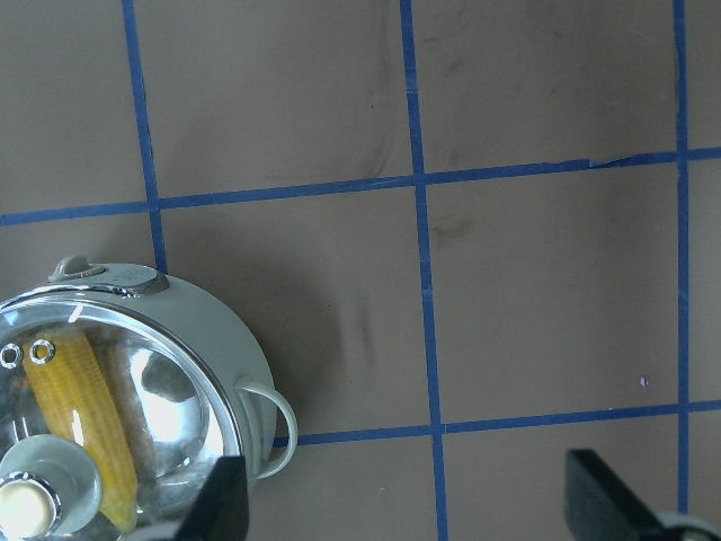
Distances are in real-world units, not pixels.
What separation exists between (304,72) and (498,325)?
0.944 feet

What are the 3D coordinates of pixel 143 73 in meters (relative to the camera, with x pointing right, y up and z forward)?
(-0.197, 0.170, 0.458)

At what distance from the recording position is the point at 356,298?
48.4cm

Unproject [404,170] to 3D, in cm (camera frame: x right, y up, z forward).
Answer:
(3.4, 8.6, 46.8)

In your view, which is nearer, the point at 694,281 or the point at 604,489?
the point at 604,489

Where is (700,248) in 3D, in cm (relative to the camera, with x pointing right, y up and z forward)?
(30.5, 1.7, 47.5)

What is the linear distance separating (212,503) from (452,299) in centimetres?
38.5

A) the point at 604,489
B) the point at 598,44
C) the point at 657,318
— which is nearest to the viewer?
the point at 604,489

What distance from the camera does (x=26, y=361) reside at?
1.279 ft

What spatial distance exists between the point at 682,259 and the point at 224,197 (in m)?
0.422

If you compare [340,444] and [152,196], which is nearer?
[152,196]

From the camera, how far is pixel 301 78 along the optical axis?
45.7cm

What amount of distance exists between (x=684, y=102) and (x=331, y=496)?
0.490 meters

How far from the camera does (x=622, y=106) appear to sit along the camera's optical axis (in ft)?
1.505

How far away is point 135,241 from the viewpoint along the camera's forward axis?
0.479m

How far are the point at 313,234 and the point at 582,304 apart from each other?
25.7cm

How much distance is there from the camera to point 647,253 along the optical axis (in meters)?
0.476

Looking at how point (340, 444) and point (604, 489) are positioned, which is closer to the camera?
point (604, 489)

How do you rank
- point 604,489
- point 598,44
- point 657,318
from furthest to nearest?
1. point 657,318
2. point 598,44
3. point 604,489

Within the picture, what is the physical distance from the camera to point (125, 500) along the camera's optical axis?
41.0 centimetres

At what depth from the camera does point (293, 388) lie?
0.496 m

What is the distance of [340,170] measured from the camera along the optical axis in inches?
18.43

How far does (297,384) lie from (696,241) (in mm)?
392
